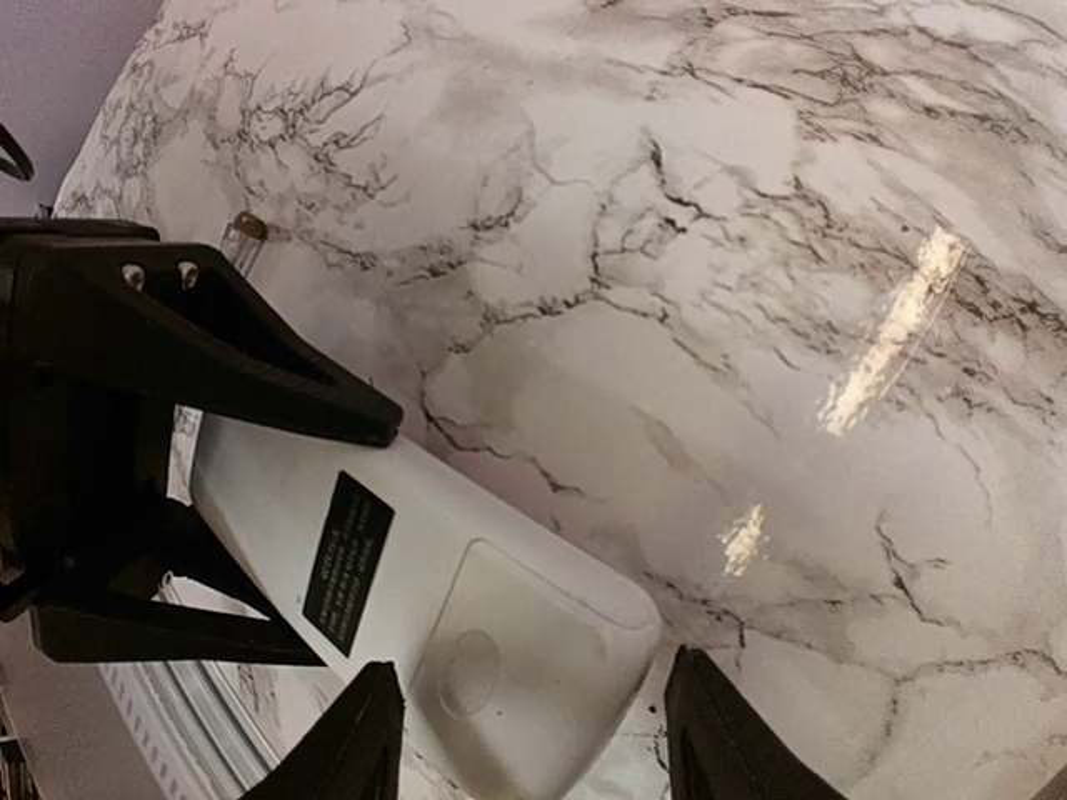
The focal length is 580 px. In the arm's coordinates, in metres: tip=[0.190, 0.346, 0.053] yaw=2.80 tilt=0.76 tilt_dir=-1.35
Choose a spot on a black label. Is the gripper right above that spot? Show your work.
Black label: at (357, 520)
Going straight down, the gripper lands at: (533, 683)
Error right in the picture ≈ -0.034 m
Error up in the picture ≈ 0.029 m
Picture right, in the arm's axes = (cos(yaw), sin(yaw)) = (cos(2.80), sin(2.80)) = (-0.942, 0.335)
Picture up, in the arm's axes = (-sin(yaw), cos(yaw)) = (-0.335, -0.942)
Move = error right × picture right + error up × picture up = -0.034 × (-0.942, 0.335) + 0.029 × (-0.335, -0.942) = (0.022, -0.039) m
New position = tip + move = (0.190, 0.346) + (0.022, -0.039) = (0.212, 0.307) m
Length of the move = √(0.022² + (-0.039)²) = 0.045 m
Lined up (within 0.02 m)? 0.045 ≥ 0.02, so no
